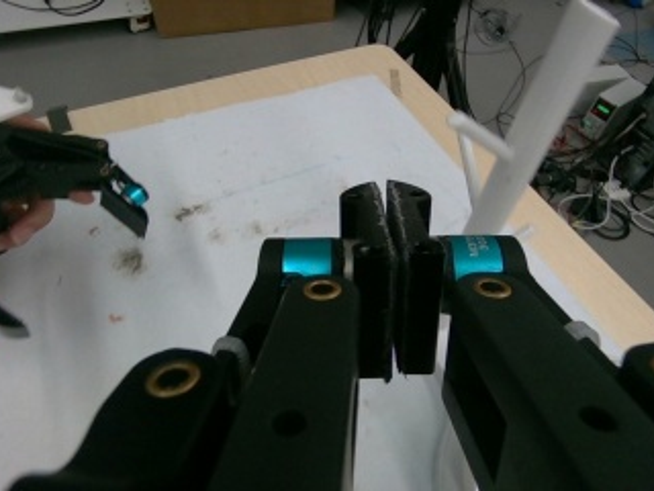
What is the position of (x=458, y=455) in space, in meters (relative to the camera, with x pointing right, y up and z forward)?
(0.086, -0.137, 0.286)

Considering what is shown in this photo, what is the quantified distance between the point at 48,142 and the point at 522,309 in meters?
0.31

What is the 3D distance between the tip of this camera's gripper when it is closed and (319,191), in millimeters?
334

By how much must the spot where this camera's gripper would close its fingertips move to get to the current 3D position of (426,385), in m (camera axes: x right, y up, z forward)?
(0.060, -0.098, 0.215)

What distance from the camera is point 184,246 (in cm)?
39.4

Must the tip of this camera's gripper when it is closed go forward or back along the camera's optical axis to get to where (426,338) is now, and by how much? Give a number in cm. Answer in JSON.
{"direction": "back", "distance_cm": 2.0}

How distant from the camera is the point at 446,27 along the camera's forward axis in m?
1.22

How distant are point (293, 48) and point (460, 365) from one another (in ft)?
6.16

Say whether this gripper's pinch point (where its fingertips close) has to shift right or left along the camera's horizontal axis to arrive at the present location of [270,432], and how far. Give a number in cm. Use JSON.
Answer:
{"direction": "left", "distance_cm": 2.0}

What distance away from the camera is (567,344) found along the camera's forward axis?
61 millimetres

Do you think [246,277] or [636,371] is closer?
[636,371]

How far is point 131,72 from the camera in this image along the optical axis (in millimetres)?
1631

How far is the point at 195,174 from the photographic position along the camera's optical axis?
1.464 feet

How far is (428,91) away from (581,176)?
104.6 centimetres

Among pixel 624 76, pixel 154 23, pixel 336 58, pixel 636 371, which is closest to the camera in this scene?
pixel 636 371

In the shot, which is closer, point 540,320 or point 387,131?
point 540,320

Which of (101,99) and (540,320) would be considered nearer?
(540,320)

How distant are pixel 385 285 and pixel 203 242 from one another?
1.087ft

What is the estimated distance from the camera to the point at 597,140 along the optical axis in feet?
4.71

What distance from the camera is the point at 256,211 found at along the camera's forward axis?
42.1 cm

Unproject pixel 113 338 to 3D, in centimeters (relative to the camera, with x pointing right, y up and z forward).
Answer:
(-16.1, -7.0, 34.2)

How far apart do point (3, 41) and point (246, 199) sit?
185.4 cm

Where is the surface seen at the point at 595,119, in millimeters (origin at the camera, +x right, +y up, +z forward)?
(900, 422, 1443)

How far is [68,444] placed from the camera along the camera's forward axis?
11.70 inches

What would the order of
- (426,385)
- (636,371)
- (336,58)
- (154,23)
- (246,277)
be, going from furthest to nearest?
(154,23) > (336,58) > (246,277) > (426,385) > (636,371)

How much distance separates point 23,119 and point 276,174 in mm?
214

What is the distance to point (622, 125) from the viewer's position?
1.34 m
